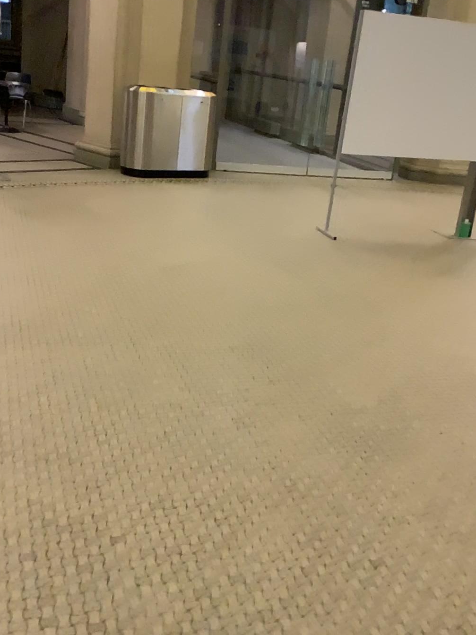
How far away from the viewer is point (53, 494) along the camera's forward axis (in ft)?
8.32

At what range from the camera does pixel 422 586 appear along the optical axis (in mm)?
2322

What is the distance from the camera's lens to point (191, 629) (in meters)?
2.04

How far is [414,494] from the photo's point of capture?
2.82 metres

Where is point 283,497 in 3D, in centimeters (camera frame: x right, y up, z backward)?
(16, -64, -270)

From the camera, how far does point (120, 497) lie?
101 inches

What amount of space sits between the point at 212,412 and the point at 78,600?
1.27 meters

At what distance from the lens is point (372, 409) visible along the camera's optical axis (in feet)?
11.4

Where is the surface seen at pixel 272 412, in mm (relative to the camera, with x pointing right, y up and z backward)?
(154, -418, -3318)

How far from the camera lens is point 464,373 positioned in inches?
158

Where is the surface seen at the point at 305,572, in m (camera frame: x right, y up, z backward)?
(0.20, -0.77, -2.32)

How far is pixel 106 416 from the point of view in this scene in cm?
310

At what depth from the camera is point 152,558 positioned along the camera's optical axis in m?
2.29
